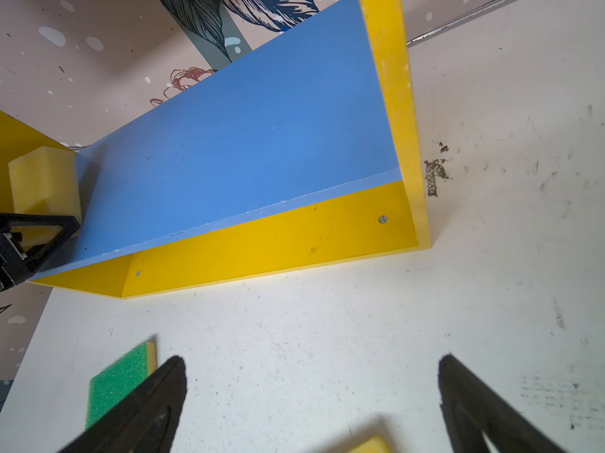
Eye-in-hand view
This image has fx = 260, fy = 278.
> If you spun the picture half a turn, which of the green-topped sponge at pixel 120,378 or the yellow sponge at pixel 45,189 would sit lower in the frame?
The yellow sponge.
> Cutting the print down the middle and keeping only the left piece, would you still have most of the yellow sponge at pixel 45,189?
Yes.
